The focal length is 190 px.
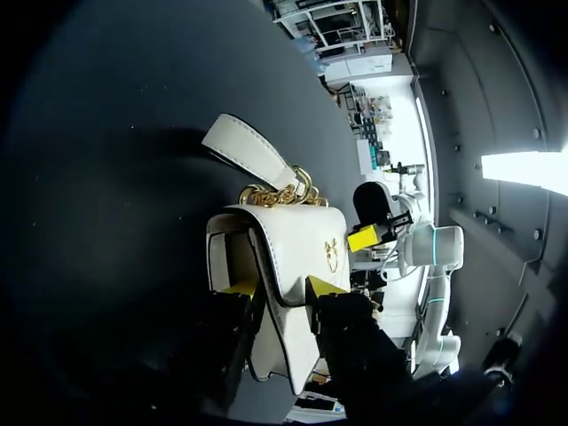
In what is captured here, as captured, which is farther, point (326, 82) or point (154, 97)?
point (326, 82)

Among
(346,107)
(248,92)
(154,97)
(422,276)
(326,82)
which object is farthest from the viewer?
(346,107)

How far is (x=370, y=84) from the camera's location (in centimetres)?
390.5

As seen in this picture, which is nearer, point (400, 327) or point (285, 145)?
point (285, 145)

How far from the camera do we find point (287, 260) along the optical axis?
10.2 cm

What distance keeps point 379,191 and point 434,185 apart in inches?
213.16

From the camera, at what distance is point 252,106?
0.550 feet

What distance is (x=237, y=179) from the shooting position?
0.484ft

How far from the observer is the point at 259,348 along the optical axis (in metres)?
0.098

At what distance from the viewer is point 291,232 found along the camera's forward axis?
4.45 inches

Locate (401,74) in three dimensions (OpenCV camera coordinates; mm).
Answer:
(3185, -3694, 3299)

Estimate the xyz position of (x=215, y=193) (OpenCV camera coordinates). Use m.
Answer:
(-0.048, -0.013, 0.126)

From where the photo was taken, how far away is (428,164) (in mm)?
4071

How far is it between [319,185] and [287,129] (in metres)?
0.138

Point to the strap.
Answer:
(249,151)

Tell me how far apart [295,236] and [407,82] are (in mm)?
6256

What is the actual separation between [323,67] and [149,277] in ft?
12.726

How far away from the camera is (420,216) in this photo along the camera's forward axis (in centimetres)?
35.9
